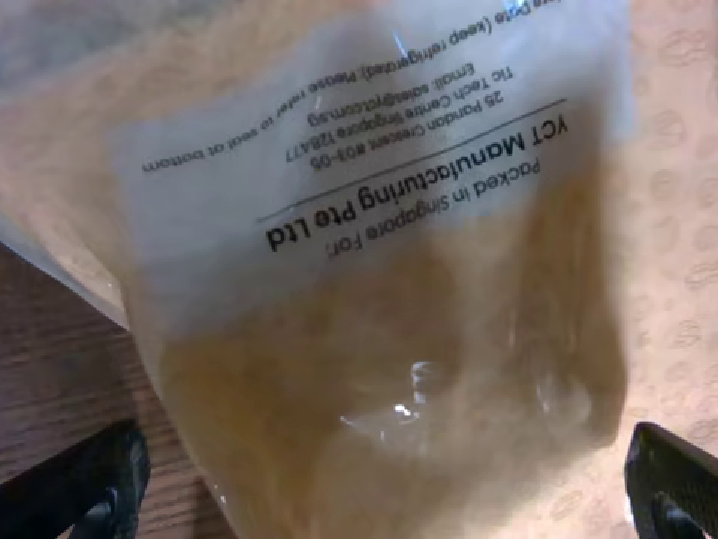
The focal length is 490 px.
> What's the z-distance of the spot at pixel x=21, y=303 from the camera? Reply in plain English.
Roughly 9.5 centimeters.
> What's the z-distance of the spot at pixel x=280, y=117 from the camera? Reply in plain English.
Roughly 8.0 centimeters.
> What's the z-distance of the spot at pixel x=109, y=89 from the camera? Reply in plain English.
Roughly 8.1 centimeters.
> What's the z-distance of the spot at pixel x=365, y=174 from the camera? Reply in plain English.
Roughly 8.1 centimeters.
> What's the z-distance of the spot at pixel x=615, y=406 from the camera? Reply in plain English.
Roughly 9.3 centimeters.
> What's the z-distance of the spot at pixel x=102, y=440 from the camera? Reply in plain English.
Roughly 8.5 centimeters.
> Along the viewing direction, how far away is the spot at pixel x=112, y=413? Reply in plain English.
The spot at pixel x=112, y=413 sits about 9.9 centimeters away.
> Roughly how far is the spot at pixel x=109, y=89 from the spot at pixel x=365, y=174 in the actual scene? Reply in plain English.
They're about 4.4 centimeters apart.
